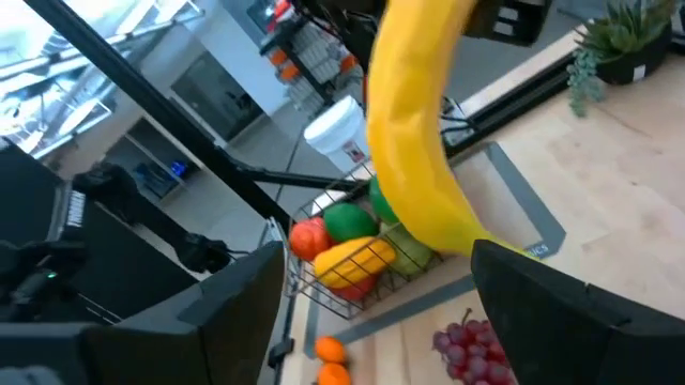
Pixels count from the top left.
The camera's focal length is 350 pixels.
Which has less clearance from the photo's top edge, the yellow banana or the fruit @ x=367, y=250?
the yellow banana
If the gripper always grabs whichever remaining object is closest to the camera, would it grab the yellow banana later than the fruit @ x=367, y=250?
no
